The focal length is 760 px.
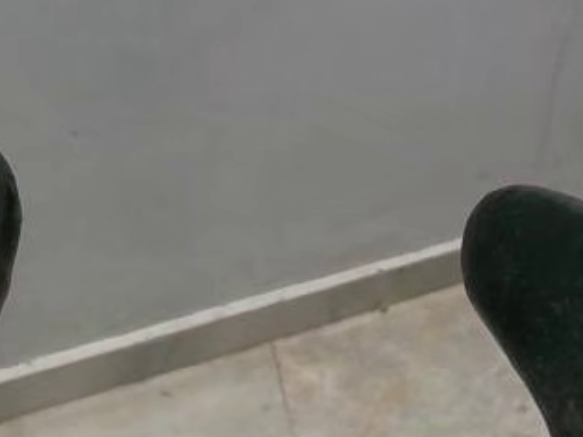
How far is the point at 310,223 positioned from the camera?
0.981 m

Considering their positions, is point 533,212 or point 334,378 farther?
point 334,378

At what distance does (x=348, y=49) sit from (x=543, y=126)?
1.162 ft

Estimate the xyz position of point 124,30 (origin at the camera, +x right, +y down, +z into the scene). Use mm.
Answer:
(-160, -182, 709)

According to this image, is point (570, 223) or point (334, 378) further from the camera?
point (334, 378)

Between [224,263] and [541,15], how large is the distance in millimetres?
486

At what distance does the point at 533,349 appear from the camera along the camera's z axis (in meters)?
0.095

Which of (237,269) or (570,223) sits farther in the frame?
(237,269)

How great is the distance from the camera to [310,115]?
869 millimetres

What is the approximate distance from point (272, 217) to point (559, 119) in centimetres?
41.9

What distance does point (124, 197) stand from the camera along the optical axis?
2.714ft

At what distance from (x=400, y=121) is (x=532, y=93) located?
0.629 ft

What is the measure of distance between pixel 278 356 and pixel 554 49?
0.537 m

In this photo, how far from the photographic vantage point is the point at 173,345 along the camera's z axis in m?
1.001

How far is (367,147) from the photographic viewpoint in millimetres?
937

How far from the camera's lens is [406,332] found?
1.117 meters

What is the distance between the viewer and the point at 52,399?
97.0 cm

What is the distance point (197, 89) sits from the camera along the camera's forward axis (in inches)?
30.94

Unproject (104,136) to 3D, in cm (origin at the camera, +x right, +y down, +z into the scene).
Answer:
(-19.5, -8.6, 77.1)

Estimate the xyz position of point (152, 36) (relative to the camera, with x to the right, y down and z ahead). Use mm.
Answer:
(-136, -180, 726)

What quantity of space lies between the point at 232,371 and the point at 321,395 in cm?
12.2
